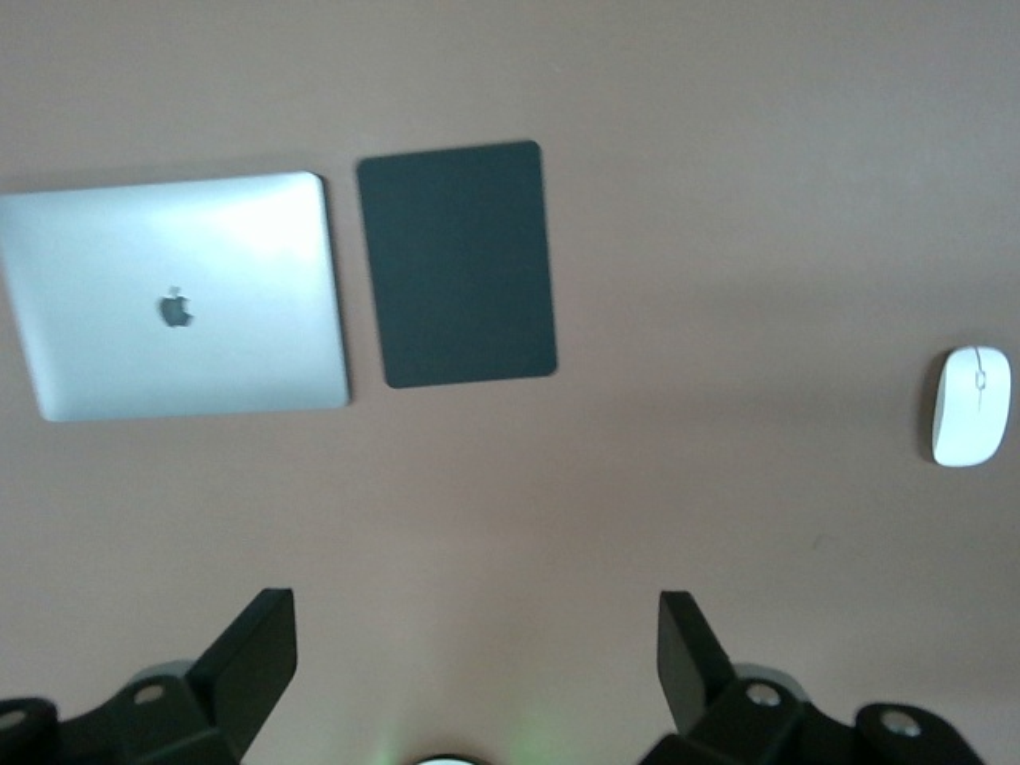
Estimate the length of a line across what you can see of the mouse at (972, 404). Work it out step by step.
Actual size: about 11.3 cm
Opposite edges: (964, 465), (980, 345)
Apparent size = sqrt((980 - 964)^2 + (465 - 345)^2) = 121 px
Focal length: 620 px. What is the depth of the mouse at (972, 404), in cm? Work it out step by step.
Depth = focal length * actual size / apparent size = 620 * 11.3 / 121 = 57.9 cm
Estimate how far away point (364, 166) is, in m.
0.54
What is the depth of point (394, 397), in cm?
58.5
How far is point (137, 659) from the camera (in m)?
0.66
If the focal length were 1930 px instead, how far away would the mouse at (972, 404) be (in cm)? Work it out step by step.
Depth = focal length * actual size / apparent size = 1930 * 11.3 / 121 = 180.2 cm
